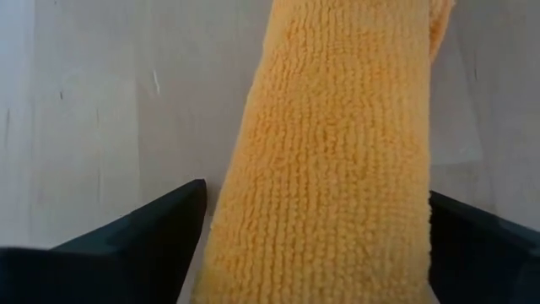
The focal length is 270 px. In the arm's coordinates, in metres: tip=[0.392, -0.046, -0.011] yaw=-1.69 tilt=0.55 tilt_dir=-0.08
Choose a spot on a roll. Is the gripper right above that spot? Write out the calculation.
Roll: pixel (338, 127)
Spot straight below the gripper: (294, 199)
Offset right in the image ≈ 0.010 m
Offset up in the image ≈ 0.018 m
Image right, in the arm's axes = (cos(yaw), sin(yaw)) = (cos(-1.69), sin(-1.69)) = (-0.119, -0.993)
Image up, in the arm's axes = (-sin(yaw), cos(yaw)) = (0.993, -0.119)
Move = offset right · image right + offset up · image up = 0.010 · (-0.119, -0.993) + 0.018 · (0.993, -0.119) = (0.017, -0.012) m
Target = tip + move = (0.392, -0.046) + (0.017, -0.012) = (0.409, -0.058) m
Distance to move = √(0.017² + (-0.012)²) = 0.021 m
Lined up (within 0.02 m)? 0.021 ≥ 0.02, so no
